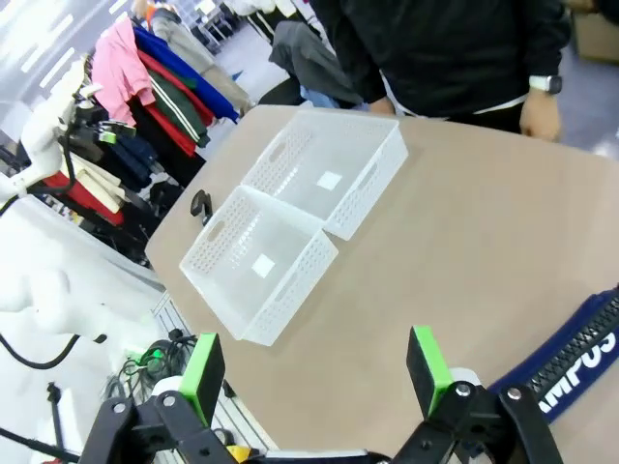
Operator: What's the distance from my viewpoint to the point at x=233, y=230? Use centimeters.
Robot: Roughly 74.0 centimeters
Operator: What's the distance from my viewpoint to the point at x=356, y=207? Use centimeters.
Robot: Roughly 54.8 centimeters
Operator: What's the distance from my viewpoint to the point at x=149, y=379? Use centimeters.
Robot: Roughly 85.1 centimeters
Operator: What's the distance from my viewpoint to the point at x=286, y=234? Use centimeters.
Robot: Roughly 66.6 centimeters
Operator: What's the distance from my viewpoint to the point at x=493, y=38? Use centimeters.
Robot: Roughly 47.9 centimeters
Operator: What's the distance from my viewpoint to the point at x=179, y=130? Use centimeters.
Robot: Roughly 183.8 centimeters
